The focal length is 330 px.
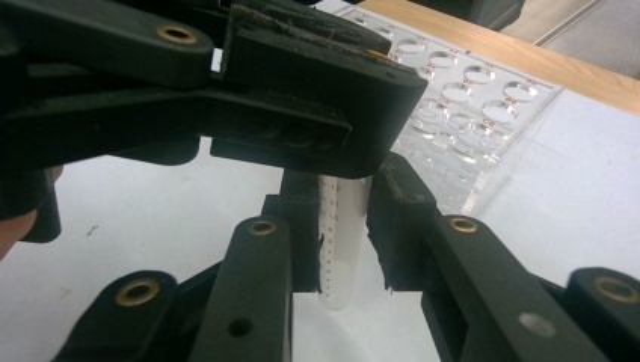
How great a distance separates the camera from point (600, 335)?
53 mm

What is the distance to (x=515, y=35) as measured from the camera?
5.824 feet

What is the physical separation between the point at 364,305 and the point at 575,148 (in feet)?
0.669

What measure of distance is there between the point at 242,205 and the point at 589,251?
0.700 ft

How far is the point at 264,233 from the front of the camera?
6.9 centimetres

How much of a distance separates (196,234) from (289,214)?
150mm

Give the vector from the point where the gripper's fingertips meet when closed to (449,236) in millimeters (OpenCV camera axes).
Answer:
(18, 5, -44)

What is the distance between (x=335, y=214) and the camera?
0.094m

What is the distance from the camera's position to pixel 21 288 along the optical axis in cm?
18.4

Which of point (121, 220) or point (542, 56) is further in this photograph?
point (542, 56)

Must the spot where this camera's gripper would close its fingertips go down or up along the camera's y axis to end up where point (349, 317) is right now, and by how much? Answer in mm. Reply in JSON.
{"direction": "down", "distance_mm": 65}

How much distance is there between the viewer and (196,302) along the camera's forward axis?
0.213 feet

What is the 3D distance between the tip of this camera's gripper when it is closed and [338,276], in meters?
0.030

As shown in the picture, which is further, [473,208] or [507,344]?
[473,208]

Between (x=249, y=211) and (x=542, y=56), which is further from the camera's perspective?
(x=542, y=56)

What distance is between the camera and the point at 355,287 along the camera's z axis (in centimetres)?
18.1

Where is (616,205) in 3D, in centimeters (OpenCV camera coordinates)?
(19.2, 1.6, 21.1)

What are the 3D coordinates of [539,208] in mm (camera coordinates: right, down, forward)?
(143, 18, 211)

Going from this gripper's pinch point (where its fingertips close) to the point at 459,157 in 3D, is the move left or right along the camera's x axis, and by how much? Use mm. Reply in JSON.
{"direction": "right", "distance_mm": 55}

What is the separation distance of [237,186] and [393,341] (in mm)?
139

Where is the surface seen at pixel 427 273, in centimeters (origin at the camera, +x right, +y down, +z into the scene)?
(2.6, 2.2, 7.8)

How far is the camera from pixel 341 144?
0.064m

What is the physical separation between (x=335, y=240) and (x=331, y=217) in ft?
0.034

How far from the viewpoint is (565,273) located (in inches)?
7.20

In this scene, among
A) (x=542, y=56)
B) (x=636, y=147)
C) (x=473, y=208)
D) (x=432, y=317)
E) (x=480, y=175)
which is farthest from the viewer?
(x=542, y=56)

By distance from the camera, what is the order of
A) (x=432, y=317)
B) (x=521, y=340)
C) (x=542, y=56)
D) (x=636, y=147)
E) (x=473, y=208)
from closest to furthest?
(x=521, y=340)
(x=432, y=317)
(x=473, y=208)
(x=636, y=147)
(x=542, y=56)

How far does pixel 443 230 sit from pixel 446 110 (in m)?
0.116
